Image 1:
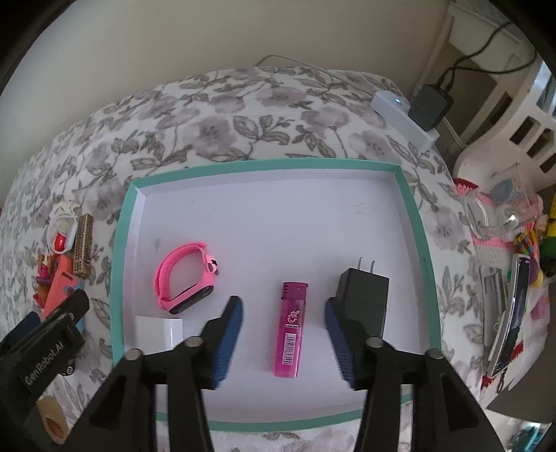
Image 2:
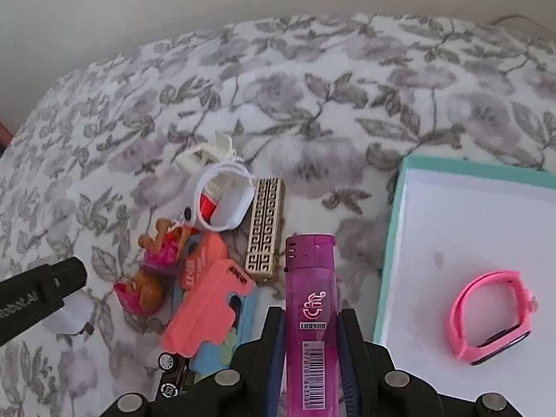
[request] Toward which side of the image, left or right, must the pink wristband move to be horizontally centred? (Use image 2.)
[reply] left
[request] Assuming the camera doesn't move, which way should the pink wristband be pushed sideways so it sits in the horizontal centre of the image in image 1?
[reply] right
